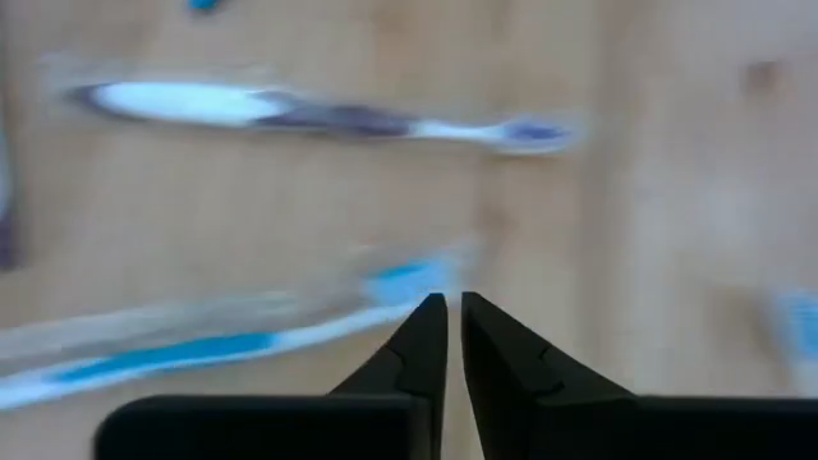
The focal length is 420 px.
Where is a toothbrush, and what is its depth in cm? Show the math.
Position in the image: (225, 106)
Opposite edges: (71, 91), (576, 138)
Apparent size = sqrt((576 - 71)^2 + (138 - 91)^2) = 507 px
Physical size: about 20.3 cm
Distance from the camera = focal length * physical size / apparent size = 420 * 20.3 / 507 = 16.8 cm
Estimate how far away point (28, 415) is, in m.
0.122
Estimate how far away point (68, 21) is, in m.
0.151
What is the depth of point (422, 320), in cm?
8.7
